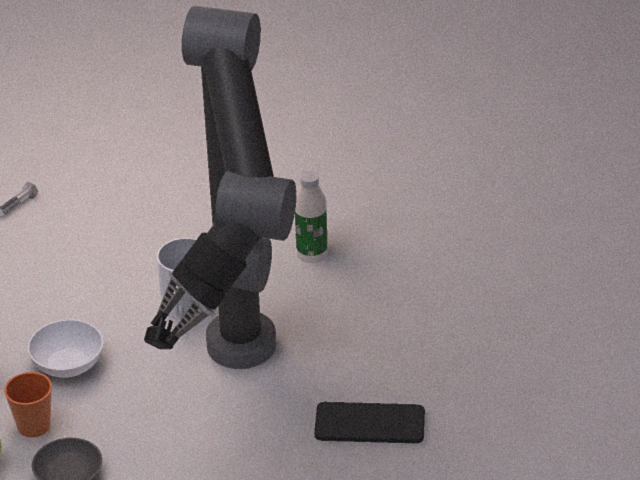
The scene depth at the spot at pixel column 303, row 226 is 3.35 m.
The vector from the bowl @ column 65, row 347 to the phone @ column 369, row 422 has a length of 0.50 m.
From the lens, the spot at pixel column 34, row 337 is about 3.22 m away.
The distance between the lens and the spot at pixel column 407, row 4 is 3.98 m.
Checking the charger @ column 159, row 335 against the bowl @ column 65, row 347, the farther from the camera turns out to be the bowl.
The depth of the spot at pixel column 48, row 349 is 3.24 m.
The spot at pixel column 235, row 290 has a depth from the camera of 3.13 m.
The vector from the charger @ column 159, row 335 to the spot at pixel column 34, row 337 has a length of 0.48 m.
